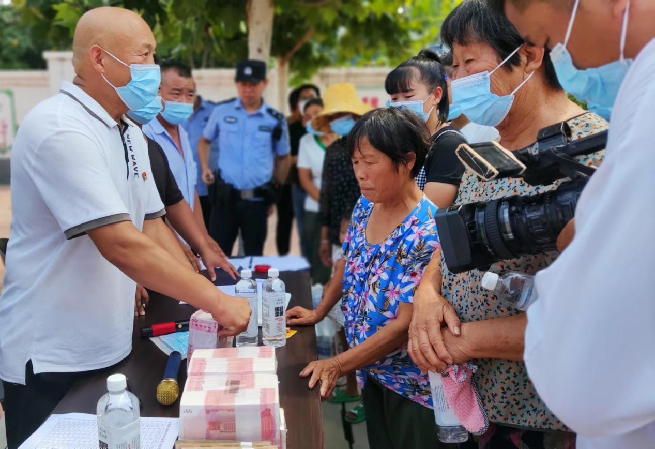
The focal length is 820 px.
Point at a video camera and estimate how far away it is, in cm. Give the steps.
Position in the image: (517, 212)
Edges: (445, 260), (606, 131)
Apparent size = √((606 - 445)² + (260 - 131)²) = 206 px
Real size ≈ 33.4 cm
Depth = focal length · real size / apparent size = 820 · 33.4 / 206 = 133.0 cm
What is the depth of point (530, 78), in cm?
154.1
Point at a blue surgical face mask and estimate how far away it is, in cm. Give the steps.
Position in the image: (483, 97)
Edges: (453, 102), (534, 73)
Apparent size = √((534 - 453)² + (102 - 73)²) = 86 px
Real size ≈ 16.8 cm
Depth = focal length · real size / apparent size = 820 · 16.8 / 86 = 160.2 cm
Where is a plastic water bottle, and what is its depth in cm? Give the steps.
Position in the image: (273, 311)
Edges: (273, 268), (274, 346)
Apparent size = √((274 - 273)² + (346 - 268)²) = 78 px
Real size ≈ 17.2 cm
Depth = focal length · real size / apparent size = 820 · 17.2 / 78 = 180.8 cm
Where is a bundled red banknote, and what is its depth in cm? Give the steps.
Position in the image: (232, 397)
Edges: (183, 391), (279, 402)
Apparent size = √((279 - 183)² + (402 - 391)²) = 97 px
Real size ≈ 16.0 cm
Depth = focal length · real size / apparent size = 820 · 16.0 / 97 = 135.3 cm
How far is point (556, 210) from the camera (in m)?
1.275
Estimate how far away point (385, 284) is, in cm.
173.4
